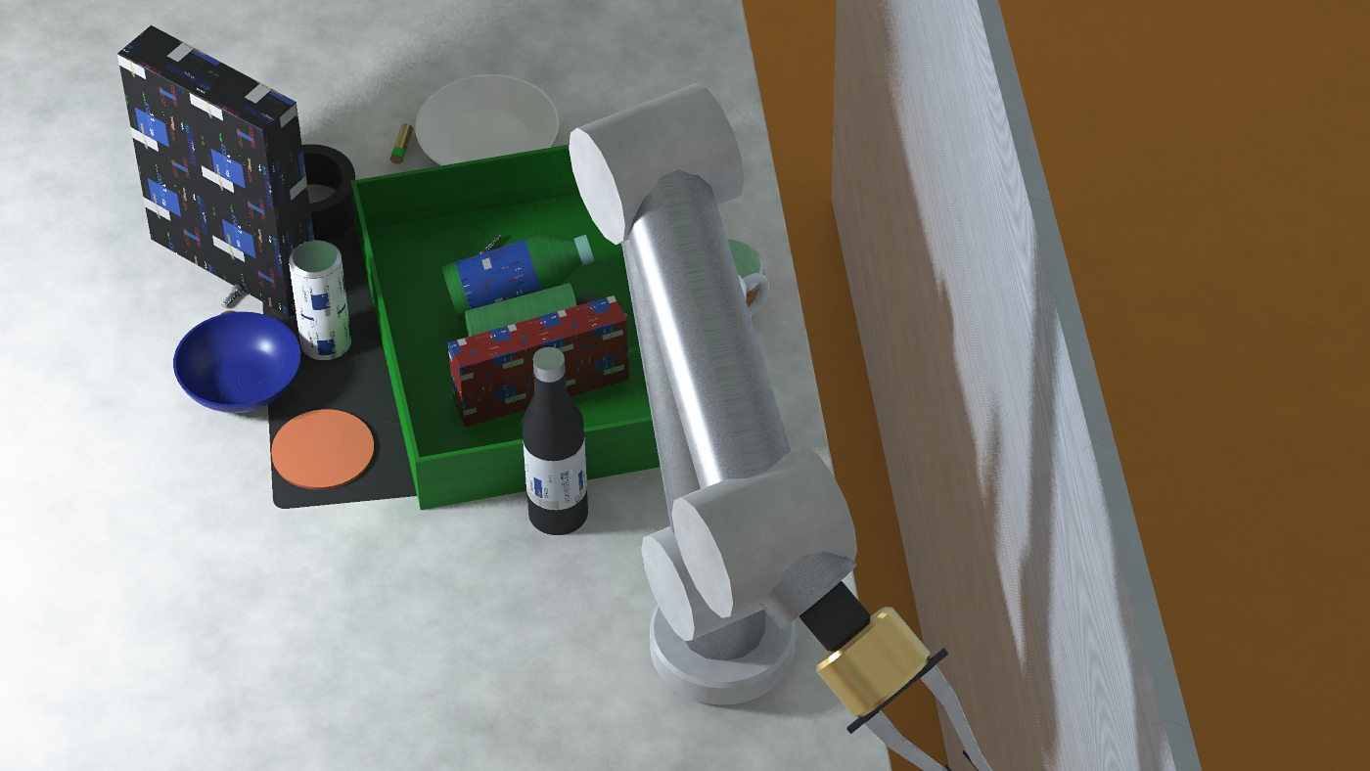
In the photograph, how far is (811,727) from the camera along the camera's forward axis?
3.41 metres

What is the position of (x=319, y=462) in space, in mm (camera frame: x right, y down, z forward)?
(-371, 78, 3629)

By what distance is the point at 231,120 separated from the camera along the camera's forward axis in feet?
11.76

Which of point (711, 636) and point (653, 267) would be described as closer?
point (653, 267)

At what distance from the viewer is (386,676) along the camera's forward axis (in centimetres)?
345.5

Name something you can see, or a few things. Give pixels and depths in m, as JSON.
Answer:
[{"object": "bowl", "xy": [237, 361], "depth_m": 3.720}]

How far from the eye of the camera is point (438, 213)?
3.85 metres

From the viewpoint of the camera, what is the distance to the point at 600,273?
3.80m

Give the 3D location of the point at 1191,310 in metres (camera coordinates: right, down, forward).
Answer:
(0.652, -0.096, 4.607)

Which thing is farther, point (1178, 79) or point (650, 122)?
point (1178, 79)

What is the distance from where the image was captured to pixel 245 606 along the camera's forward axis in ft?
11.53

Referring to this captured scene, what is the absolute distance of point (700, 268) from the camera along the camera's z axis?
3026 mm

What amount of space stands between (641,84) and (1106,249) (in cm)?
92.6

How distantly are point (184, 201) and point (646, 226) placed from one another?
2.783 ft

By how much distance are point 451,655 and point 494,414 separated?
0.30 metres

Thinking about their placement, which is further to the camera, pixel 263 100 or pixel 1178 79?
pixel 1178 79

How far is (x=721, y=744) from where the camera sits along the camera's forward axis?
11.145ft

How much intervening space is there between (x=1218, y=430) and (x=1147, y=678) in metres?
1.62
